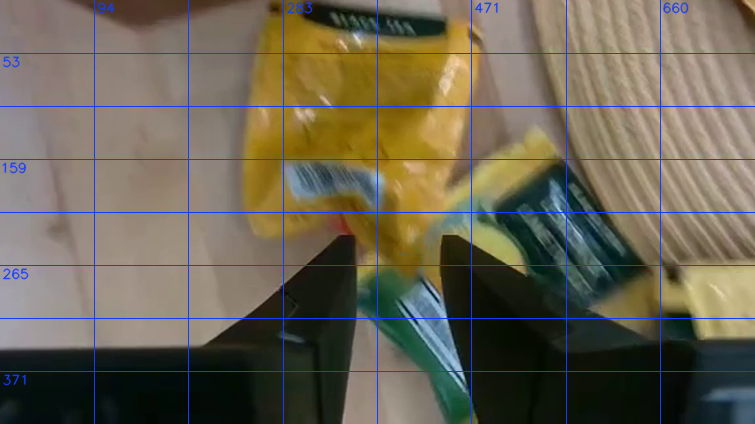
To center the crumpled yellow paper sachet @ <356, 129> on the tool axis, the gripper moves 13 mm to the left and 29 mm up.
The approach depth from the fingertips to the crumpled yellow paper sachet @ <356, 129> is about 19 mm.
